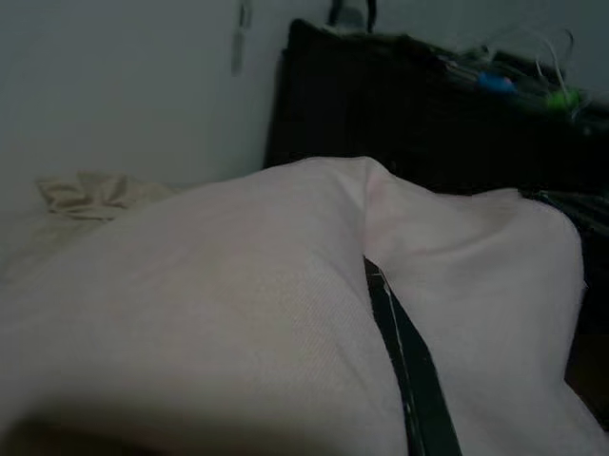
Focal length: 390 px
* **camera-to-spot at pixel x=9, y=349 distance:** 7.0 centimeters
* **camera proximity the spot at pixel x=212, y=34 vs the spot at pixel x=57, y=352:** the spot at pixel x=57, y=352
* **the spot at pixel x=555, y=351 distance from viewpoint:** 9.2 centimeters
